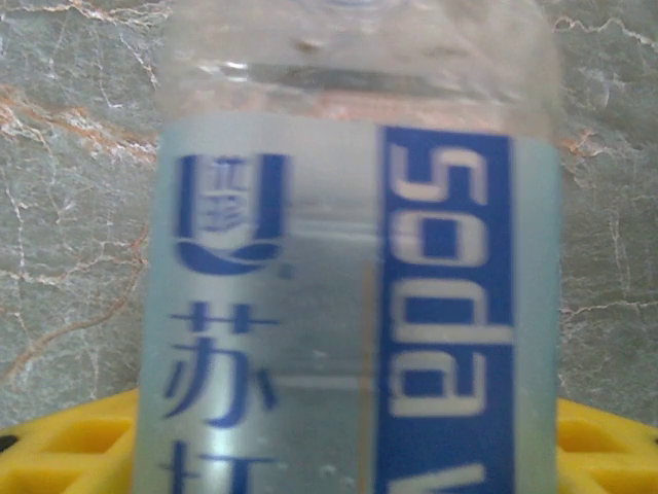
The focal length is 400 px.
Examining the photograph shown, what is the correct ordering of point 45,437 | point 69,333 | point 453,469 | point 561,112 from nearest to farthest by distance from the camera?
point 453,469 < point 45,437 < point 69,333 < point 561,112

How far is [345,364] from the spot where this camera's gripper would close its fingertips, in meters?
0.054

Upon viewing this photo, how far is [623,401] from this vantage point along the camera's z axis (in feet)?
0.351

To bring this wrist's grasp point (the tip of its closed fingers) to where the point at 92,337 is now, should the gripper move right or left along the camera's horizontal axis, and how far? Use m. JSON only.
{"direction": "left", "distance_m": 0.056}

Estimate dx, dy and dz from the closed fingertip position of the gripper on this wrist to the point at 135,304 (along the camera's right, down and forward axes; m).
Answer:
(-0.047, -0.021, 0.000)

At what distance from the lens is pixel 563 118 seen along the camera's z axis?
112 mm

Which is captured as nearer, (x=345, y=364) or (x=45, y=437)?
(x=345, y=364)

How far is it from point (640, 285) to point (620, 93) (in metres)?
0.055

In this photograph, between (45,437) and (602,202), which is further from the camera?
(602,202)

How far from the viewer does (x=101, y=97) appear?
0.316 feet

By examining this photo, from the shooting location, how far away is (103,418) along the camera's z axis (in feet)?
0.229

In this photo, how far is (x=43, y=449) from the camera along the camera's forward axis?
6.1 cm

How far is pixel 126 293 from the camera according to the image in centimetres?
9.3

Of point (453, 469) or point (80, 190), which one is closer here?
point (453, 469)

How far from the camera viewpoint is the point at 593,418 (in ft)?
0.232

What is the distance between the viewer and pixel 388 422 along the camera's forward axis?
0.042 metres

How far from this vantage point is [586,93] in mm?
113

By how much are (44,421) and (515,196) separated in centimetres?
8.2

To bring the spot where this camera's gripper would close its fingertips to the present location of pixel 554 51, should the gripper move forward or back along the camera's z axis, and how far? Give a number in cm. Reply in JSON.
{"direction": "forward", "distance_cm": 2.0}

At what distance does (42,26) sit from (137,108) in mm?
29

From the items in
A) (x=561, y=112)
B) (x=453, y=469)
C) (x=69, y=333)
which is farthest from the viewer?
(x=561, y=112)

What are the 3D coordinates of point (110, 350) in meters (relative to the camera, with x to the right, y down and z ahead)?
(-0.051, 0.025, 0.092)

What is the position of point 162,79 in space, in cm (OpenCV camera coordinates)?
(-4.2, -4.0, 9.8)

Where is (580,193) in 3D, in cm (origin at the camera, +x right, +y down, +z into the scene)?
(6.8, -1.4, 11.0)

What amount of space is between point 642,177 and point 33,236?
0.523 feet

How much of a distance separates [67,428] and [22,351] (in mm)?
34

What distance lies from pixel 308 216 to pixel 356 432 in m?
0.024
